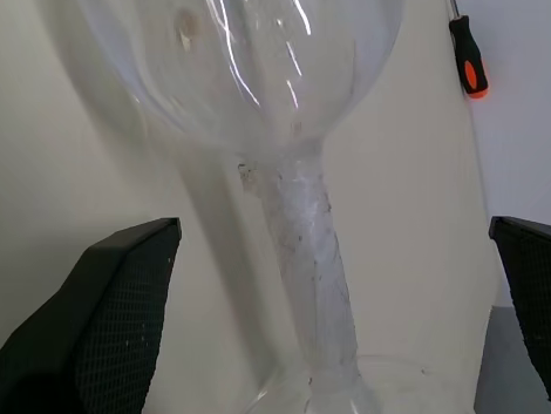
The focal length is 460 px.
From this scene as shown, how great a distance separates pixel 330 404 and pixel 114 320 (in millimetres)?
81

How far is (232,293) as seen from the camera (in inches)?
5.41

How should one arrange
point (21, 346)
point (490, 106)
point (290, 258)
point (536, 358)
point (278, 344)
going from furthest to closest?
point (490, 106), point (278, 344), point (290, 258), point (536, 358), point (21, 346)

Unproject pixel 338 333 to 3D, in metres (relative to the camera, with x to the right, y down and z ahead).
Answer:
(0.016, 0.032, 0.119)

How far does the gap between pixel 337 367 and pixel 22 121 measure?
93 mm

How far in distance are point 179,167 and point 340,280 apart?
0.166 feet

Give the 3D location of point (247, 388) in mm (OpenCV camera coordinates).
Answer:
(-8, 54, 141)

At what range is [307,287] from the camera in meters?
0.12

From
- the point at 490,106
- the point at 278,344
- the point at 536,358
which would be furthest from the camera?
the point at 490,106

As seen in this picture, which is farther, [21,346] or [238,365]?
[238,365]

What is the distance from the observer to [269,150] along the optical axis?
10.0 centimetres

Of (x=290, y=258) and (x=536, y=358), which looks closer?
(x=536, y=358)

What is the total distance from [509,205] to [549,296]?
0.55 meters

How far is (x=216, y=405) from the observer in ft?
0.42

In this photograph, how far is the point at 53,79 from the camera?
0.09m

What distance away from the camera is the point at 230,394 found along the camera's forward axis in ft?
0.44

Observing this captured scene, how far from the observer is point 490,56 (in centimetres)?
50.3

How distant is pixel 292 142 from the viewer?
0.324 ft

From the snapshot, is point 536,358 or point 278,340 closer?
point 536,358

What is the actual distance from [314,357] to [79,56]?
0.09 m

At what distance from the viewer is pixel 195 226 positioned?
12.5cm

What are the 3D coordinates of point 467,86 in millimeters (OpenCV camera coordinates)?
(222, -140, 521)

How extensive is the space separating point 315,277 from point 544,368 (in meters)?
0.05
